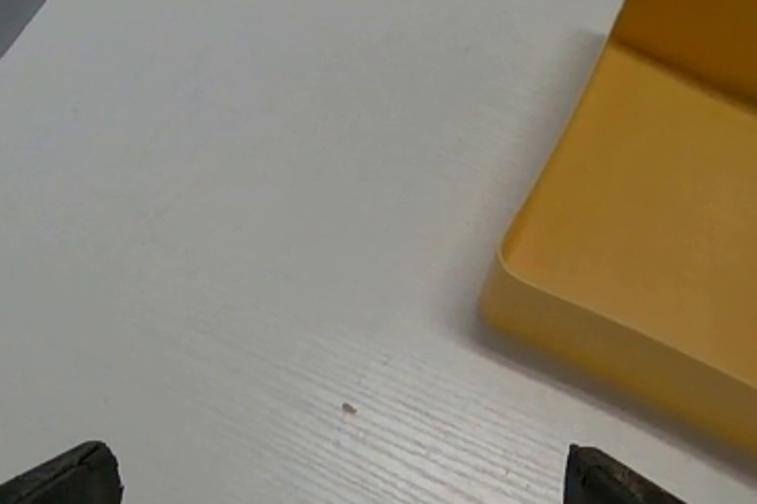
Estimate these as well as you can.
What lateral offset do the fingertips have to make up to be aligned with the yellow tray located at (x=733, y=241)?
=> Right: 19.0 cm
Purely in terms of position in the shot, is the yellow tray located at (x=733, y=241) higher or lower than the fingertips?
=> Higher
